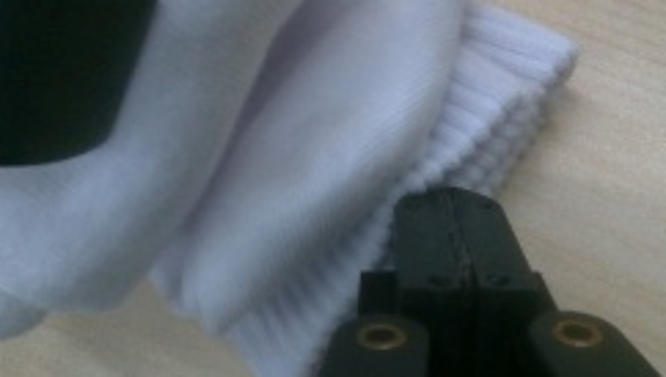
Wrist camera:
From the camera's viewpoint, the farther of the point at [549, 375] and the point at [218, 273] is the point at [218, 273].
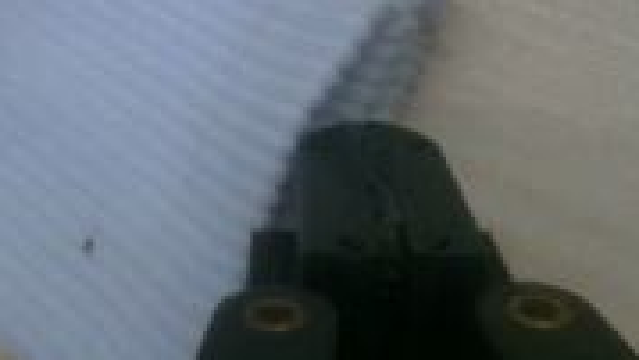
From the camera's viewpoint, the farther of the point at [355, 326] and the point at [98, 147] is the point at [98, 147].
